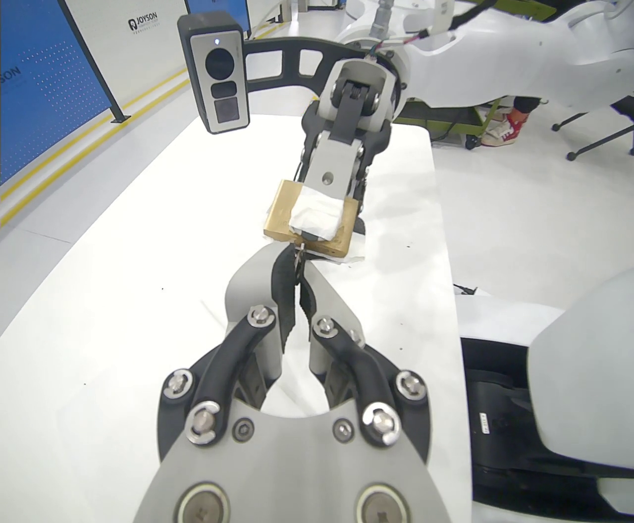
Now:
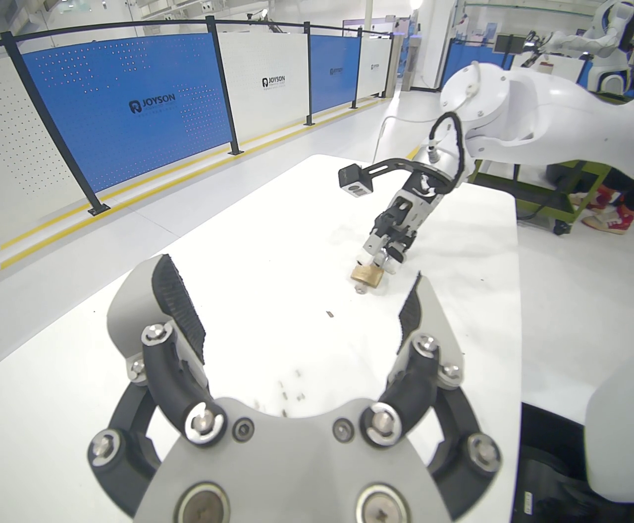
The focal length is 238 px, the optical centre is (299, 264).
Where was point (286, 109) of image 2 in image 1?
[169, 53]
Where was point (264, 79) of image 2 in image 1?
[131, 20]
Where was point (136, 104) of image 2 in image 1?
out of view
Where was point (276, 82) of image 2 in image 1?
[146, 22]
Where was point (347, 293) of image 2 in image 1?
hidden
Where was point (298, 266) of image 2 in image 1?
[200, 284]
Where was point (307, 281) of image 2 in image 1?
[213, 303]
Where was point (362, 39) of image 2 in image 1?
out of view
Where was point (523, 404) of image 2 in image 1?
[462, 339]
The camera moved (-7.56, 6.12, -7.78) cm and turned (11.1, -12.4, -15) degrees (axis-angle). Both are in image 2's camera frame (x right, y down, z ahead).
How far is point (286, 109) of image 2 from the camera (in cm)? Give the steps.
Match in image 1: (169, 53)
Lens distortion: too large to triangulate
Estimated depth ≈ 295.4 cm
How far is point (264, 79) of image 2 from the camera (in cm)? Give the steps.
Match in image 1: (131, 20)
Lens distortion: too large to triangulate
Estimated depth ≈ 251.9 cm
